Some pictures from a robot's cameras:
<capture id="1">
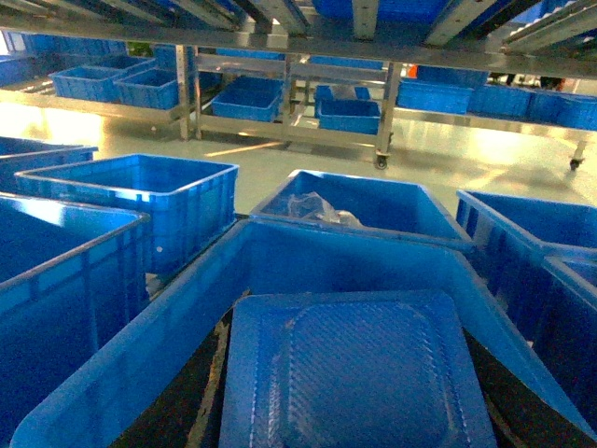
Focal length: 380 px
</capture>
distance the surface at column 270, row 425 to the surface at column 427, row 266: 52.8 cm.
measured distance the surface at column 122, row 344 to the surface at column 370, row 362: 25.4 cm.
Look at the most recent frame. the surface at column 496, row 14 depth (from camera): 65.5 cm.
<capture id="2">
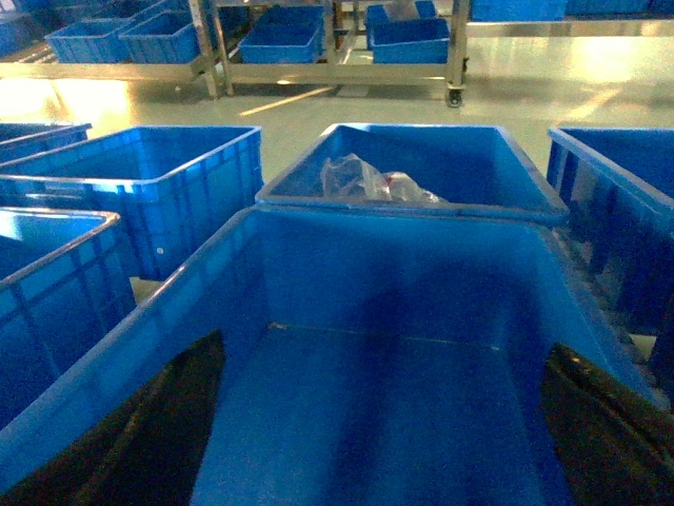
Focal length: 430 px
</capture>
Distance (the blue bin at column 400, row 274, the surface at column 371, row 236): 5.6 cm.
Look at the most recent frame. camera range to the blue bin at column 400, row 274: 48.6 cm.
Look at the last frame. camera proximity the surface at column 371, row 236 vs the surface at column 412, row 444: The surface at column 412, row 444.
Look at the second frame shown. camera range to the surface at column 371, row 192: 67.2 cm.
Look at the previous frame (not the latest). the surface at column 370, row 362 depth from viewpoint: 6.6 cm.
